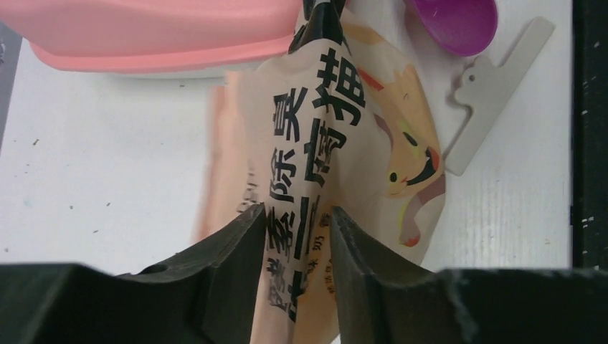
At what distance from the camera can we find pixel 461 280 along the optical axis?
0.032 meters

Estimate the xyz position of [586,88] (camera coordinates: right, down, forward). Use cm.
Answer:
(22.9, -7.2, 25.3)

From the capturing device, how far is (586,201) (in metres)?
0.244

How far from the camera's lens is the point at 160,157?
1.204 ft

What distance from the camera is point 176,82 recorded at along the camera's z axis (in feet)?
1.227

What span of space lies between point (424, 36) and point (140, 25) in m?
0.252

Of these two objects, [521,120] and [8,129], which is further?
[8,129]

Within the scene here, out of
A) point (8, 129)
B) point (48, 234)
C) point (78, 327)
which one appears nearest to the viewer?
point (78, 327)

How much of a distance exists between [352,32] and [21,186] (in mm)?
502

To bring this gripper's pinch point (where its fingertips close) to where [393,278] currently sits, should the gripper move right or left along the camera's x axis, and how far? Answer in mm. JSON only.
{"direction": "right", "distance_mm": 23}

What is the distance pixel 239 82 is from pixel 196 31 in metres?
0.122

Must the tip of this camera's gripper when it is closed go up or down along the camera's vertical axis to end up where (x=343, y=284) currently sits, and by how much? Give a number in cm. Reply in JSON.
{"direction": "down", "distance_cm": 1.8}

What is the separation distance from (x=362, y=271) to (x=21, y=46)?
2.092ft

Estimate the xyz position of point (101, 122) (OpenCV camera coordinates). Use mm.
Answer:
(-270, -70, 401)

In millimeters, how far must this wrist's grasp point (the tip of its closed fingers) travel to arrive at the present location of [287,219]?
19

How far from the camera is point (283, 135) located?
0.446ft

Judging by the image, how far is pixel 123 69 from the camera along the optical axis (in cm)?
29.2

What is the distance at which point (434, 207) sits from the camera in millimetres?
203

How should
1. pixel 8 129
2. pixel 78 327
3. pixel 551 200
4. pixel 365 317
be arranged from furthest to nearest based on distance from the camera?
1. pixel 8 129
2. pixel 551 200
3. pixel 365 317
4. pixel 78 327

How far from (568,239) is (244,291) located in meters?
0.266

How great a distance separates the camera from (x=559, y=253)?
0.244m

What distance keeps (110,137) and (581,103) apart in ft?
1.636

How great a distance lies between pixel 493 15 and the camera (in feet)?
0.770

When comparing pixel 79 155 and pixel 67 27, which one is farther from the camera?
pixel 79 155

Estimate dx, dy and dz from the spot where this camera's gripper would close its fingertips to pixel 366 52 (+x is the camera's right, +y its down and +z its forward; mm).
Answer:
(40, -91, 38)

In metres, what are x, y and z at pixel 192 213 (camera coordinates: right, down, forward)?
(-0.129, 0.043, 0.345)

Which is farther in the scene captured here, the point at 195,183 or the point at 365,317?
the point at 195,183
